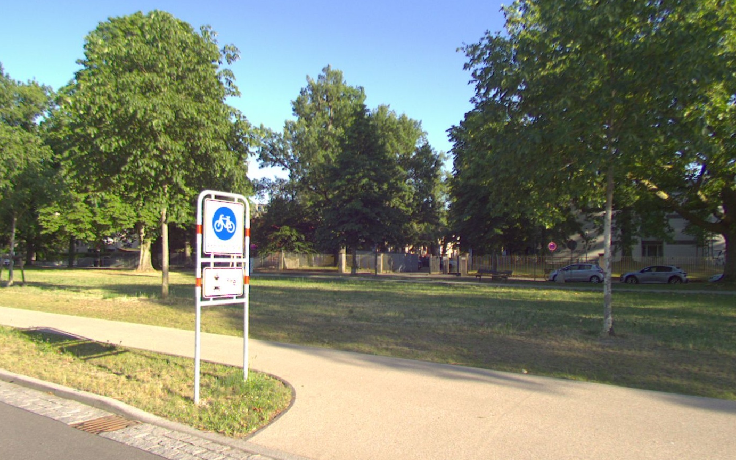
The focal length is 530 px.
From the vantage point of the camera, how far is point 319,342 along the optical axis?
373 inches

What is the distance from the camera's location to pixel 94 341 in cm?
983

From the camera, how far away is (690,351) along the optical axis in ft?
26.6

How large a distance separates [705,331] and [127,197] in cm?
1379

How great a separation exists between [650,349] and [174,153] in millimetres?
10676

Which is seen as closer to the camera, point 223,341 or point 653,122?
point 653,122

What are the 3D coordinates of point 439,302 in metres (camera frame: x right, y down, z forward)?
(2.50, 2.52, 19.13)

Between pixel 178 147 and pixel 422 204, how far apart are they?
48860 mm

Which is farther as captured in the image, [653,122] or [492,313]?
[492,313]

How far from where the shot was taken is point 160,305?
623 inches

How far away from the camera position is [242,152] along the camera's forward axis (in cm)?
1407

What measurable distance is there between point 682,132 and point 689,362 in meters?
3.76

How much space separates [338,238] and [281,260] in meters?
27.1

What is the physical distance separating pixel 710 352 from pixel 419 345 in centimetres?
430

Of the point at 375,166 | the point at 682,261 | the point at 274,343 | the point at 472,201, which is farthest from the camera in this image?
the point at 682,261

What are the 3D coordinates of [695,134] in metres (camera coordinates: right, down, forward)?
(4.89, -1.38, 8.43)

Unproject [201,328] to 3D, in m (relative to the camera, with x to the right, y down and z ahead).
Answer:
(-3.55, 2.03, 11.02)

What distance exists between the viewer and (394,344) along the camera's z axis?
354 inches

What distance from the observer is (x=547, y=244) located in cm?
5138

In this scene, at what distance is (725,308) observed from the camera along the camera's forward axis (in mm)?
17615

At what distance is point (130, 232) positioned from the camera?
1377 inches

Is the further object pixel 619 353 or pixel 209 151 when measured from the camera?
pixel 209 151

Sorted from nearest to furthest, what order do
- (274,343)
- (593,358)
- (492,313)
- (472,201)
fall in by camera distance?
(593,358)
(274,343)
(492,313)
(472,201)
